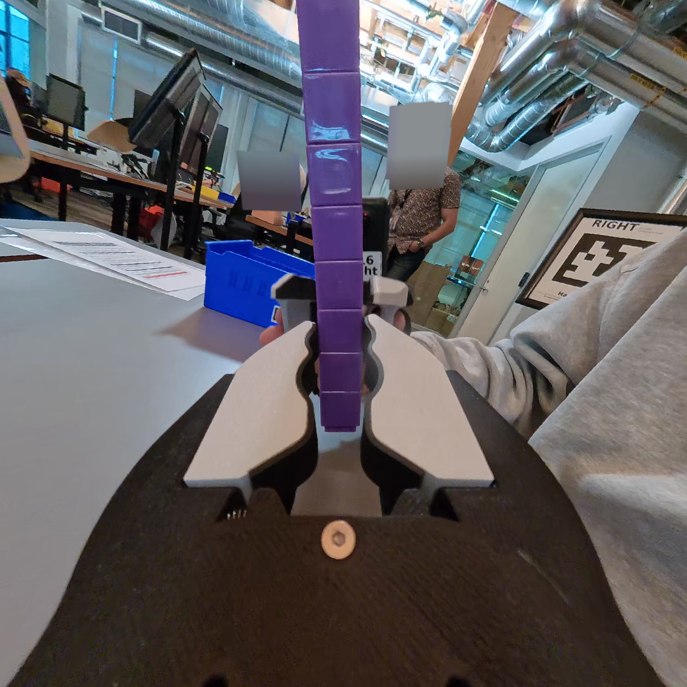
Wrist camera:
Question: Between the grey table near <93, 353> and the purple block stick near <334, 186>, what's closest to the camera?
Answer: Should be the purple block stick.

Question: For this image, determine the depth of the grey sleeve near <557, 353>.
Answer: Somewhere near 35.0 cm.

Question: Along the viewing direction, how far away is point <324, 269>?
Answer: Looks like 11.7 cm.

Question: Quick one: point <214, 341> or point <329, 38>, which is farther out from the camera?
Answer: The farther one is point <214, 341>.

